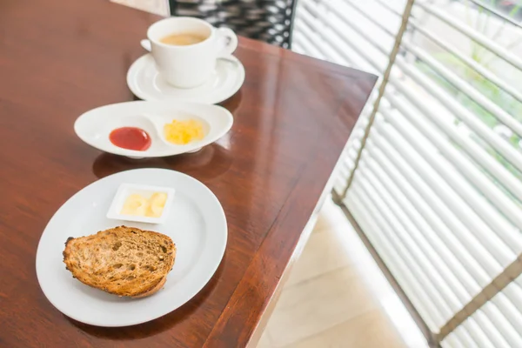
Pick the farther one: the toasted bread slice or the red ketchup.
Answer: the red ketchup
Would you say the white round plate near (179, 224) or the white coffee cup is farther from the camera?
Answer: the white coffee cup
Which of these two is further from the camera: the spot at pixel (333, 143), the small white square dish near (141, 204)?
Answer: the spot at pixel (333, 143)
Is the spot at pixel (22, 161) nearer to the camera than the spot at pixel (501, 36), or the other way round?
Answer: the spot at pixel (22, 161)
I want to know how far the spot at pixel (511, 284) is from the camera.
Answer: ~79.5 cm
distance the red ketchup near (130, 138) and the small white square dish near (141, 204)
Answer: ~10.5 cm
